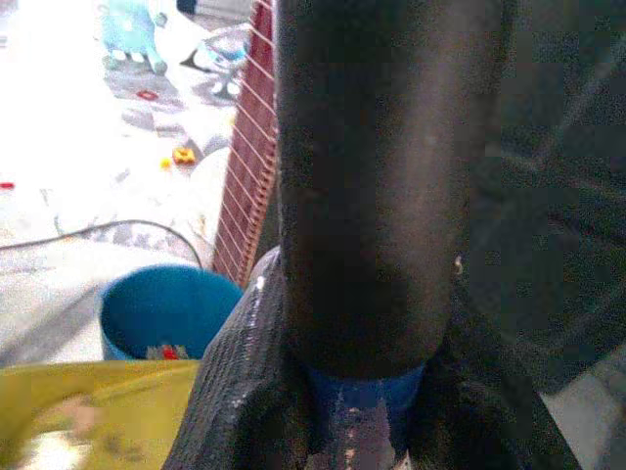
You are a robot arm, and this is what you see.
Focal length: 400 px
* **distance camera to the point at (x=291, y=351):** 62 millimetres
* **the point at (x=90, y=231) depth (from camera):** 1084 millimetres
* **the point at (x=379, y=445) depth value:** 66 millimetres
